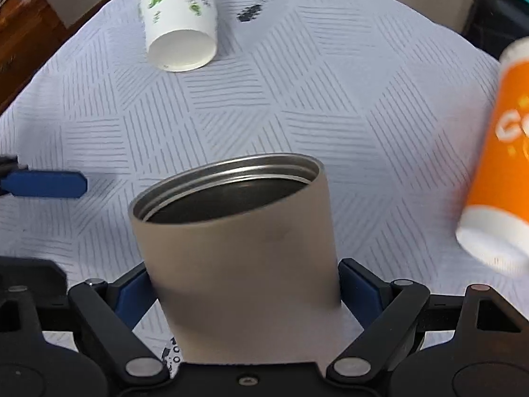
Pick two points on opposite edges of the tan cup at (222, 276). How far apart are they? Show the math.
Actual size ≈ 6.1 cm
Endpoints: (155, 291), (336, 251)
Size in the image = √((336 - 155)² + (291 - 251)²) = 185 px
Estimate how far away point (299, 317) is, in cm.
10.5
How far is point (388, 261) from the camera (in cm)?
19.3
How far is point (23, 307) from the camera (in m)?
0.07
